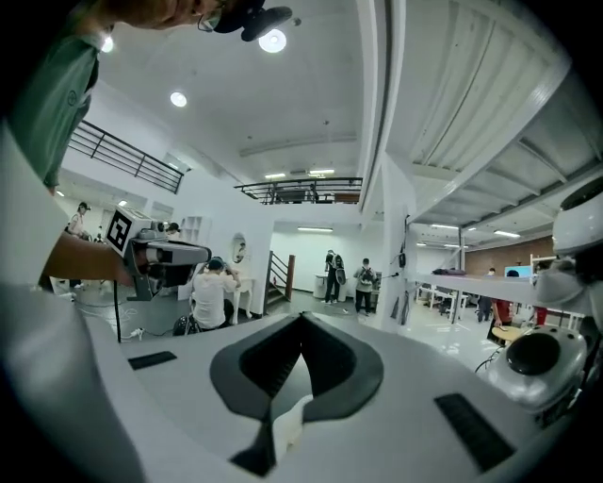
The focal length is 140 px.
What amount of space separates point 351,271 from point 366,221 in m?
1.582

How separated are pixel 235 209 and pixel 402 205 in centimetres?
296.4

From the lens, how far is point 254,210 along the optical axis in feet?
9.163

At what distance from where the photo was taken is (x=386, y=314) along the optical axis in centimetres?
101.5

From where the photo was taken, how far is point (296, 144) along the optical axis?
4819 mm

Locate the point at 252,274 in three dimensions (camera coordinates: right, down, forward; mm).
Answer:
(-922, 572, 2501)

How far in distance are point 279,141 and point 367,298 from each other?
20.134 feet

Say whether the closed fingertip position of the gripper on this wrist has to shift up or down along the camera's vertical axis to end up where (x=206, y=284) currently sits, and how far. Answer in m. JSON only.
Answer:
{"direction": "down", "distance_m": 0.425}

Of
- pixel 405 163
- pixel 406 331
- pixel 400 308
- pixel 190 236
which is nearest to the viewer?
pixel 406 331

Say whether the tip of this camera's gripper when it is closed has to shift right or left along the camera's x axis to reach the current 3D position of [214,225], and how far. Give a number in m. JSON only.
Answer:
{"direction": "left", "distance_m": 1.959}

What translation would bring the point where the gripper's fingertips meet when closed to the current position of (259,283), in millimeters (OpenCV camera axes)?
(-781, 660, 2350)

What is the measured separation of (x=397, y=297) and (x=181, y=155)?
6677 millimetres

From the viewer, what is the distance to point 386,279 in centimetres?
107.1

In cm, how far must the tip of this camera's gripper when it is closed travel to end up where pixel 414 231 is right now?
127.4

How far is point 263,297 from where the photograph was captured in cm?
240.3

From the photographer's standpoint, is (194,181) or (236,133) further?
(236,133)

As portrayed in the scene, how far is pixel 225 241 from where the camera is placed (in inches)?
107.46

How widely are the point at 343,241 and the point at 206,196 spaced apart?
408.9 cm

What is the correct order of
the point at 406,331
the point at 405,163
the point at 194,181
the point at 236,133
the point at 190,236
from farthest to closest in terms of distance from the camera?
the point at 236,133
the point at 194,181
the point at 190,236
the point at 405,163
the point at 406,331

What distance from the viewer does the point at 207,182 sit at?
3.251m

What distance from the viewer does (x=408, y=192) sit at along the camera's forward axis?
1072mm

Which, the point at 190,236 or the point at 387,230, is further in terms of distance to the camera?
the point at 190,236

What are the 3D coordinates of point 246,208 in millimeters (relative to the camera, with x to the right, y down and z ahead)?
(-1194, -720, 2834)

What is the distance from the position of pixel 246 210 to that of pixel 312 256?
2523 millimetres

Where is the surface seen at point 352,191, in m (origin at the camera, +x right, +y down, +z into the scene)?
(1.389, -1.485, 3.819)

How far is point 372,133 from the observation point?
1258 millimetres

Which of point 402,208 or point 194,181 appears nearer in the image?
point 402,208
